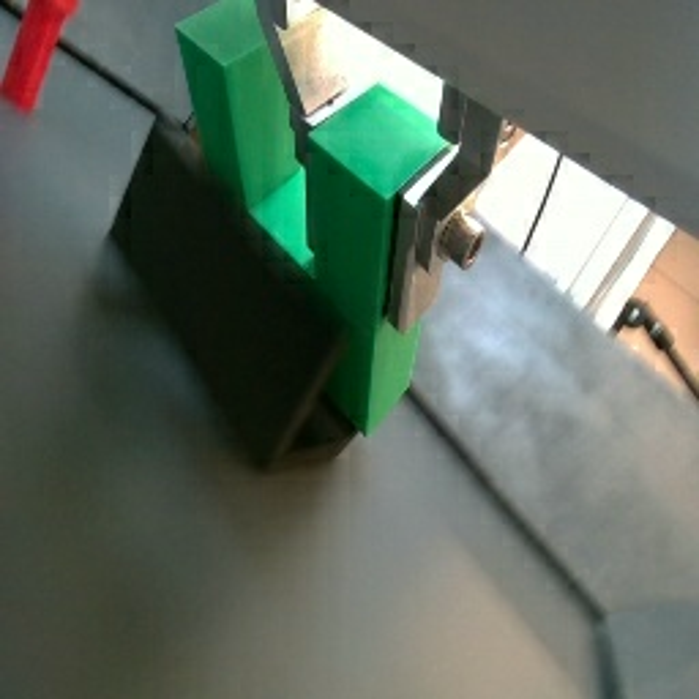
Q1. Assess if the spot at (96, 528) is at a larger distance from the camera than the spot at (416, 585).
A1. No

Q2. Does the spot at (413, 506) appear closer to the camera than the spot at (372, 391) in this picture?
A2. No

Q3. So which is further, the spot at (86, 222) or the spot at (285, 653)?
A3. The spot at (86, 222)

Q4. What's the distance from my viewpoint to the spot at (629, 457)?
A4. 35.5 cm

